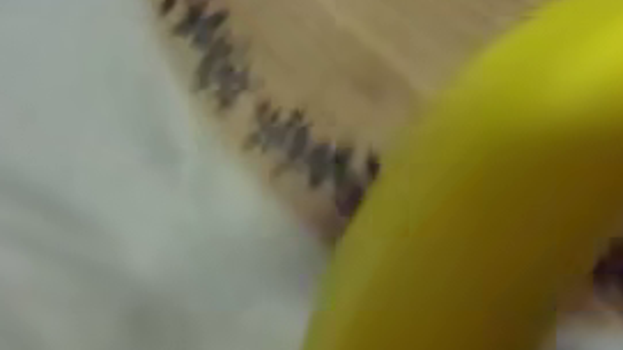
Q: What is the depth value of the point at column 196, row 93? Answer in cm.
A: 34.8 centimeters.
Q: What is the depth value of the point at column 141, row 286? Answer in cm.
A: 39.2 centimeters.
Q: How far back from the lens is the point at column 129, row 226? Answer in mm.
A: 387 millimeters.
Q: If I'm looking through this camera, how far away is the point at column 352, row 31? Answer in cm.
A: 31.6 centimeters.
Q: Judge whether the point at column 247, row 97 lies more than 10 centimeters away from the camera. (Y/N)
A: Y.
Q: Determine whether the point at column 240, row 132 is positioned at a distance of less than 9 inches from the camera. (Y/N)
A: N.
